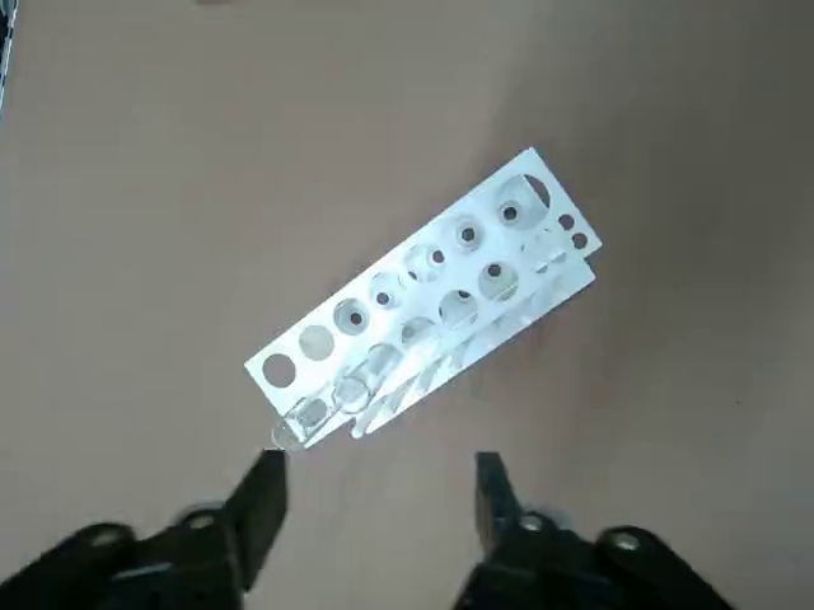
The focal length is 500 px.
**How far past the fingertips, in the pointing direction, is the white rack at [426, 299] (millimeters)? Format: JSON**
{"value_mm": 145}

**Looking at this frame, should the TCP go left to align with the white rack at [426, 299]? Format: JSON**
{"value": false}

